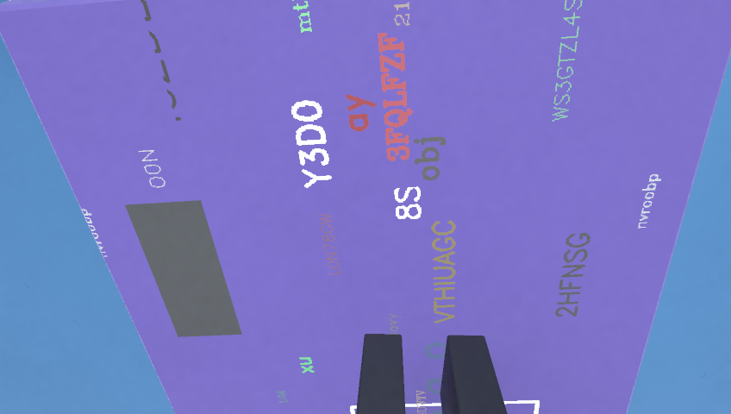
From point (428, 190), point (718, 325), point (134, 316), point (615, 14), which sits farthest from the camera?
point (718, 325)

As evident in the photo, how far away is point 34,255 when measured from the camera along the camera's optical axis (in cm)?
17.4

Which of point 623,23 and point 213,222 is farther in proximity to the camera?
point 213,222

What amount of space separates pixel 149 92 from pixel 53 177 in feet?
0.246

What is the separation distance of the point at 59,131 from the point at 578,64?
0.105m

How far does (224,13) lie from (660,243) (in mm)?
106

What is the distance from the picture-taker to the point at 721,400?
203 mm

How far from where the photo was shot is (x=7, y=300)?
0.609ft

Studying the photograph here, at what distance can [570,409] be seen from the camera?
15.3 centimetres

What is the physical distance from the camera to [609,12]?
0.305ft

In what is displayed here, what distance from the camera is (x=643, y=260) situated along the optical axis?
123mm

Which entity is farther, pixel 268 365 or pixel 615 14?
pixel 268 365

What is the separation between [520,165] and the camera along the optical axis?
0.361 feet

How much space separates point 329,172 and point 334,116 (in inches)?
0.51

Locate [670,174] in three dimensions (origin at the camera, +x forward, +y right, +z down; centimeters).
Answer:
(11.0, 6.4, -0.7)

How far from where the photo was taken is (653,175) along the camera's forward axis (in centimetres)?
11.0

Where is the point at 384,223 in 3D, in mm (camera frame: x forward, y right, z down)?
(119, 4, 4)
